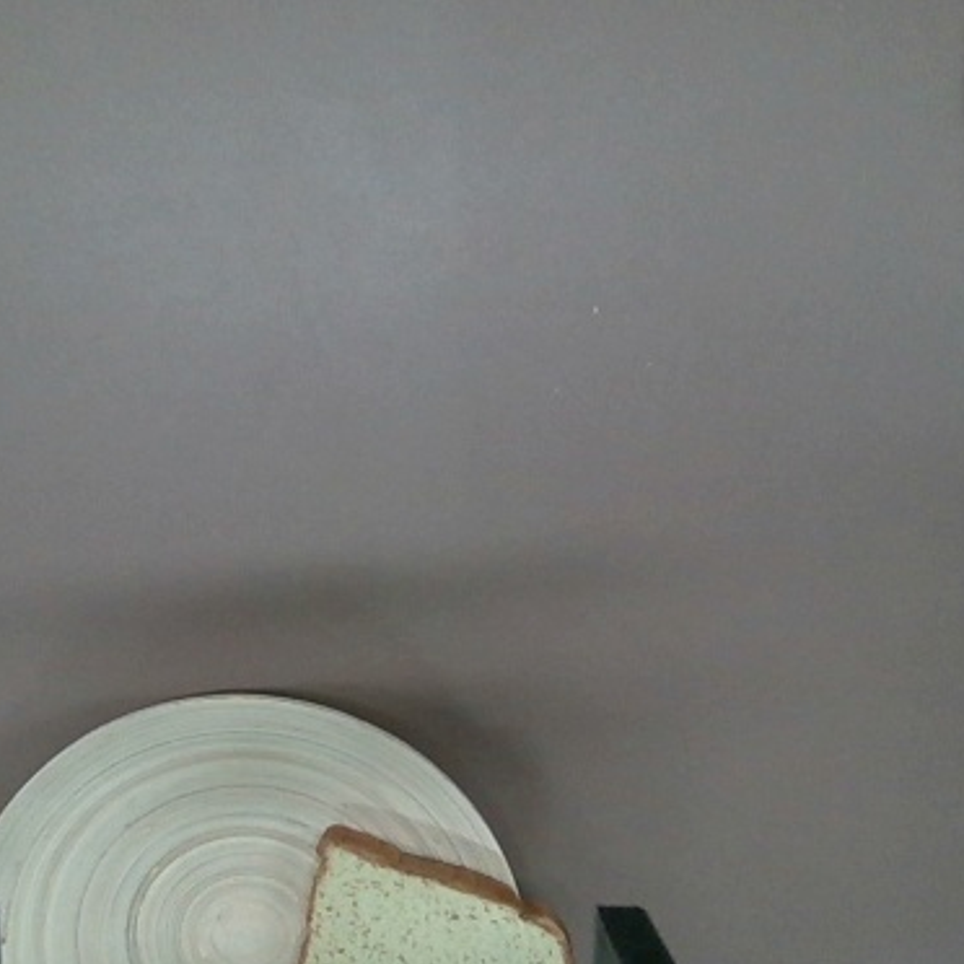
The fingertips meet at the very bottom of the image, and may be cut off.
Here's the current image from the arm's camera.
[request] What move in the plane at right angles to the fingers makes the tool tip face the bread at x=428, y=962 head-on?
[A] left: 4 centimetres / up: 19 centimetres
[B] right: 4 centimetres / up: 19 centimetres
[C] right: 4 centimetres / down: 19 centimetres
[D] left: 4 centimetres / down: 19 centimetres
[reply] C
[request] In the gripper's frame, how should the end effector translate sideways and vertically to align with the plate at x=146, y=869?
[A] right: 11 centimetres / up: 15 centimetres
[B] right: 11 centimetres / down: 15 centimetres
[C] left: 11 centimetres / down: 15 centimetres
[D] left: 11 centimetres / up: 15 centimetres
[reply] C
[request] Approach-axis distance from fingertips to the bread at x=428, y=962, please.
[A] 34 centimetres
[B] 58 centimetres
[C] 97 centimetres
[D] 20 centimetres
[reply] A
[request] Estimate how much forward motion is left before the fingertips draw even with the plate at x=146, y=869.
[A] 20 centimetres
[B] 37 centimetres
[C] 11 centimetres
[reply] B
